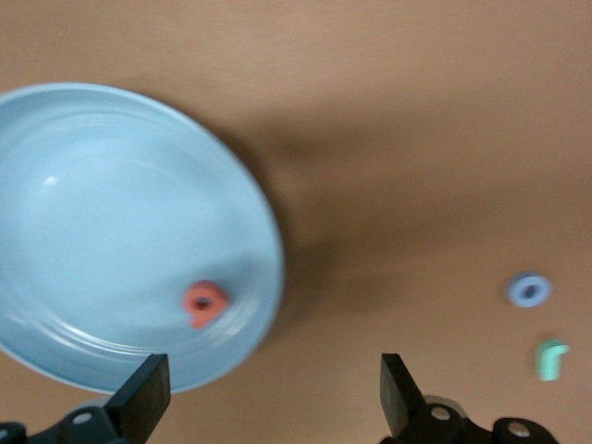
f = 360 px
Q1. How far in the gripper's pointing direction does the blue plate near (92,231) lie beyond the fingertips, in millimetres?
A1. about 59 millimetres

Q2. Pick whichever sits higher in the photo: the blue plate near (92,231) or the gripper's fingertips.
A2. the blue plate near (92,231)

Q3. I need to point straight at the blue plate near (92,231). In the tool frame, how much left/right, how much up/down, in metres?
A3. 0.116 metres left and 0.054 metres up

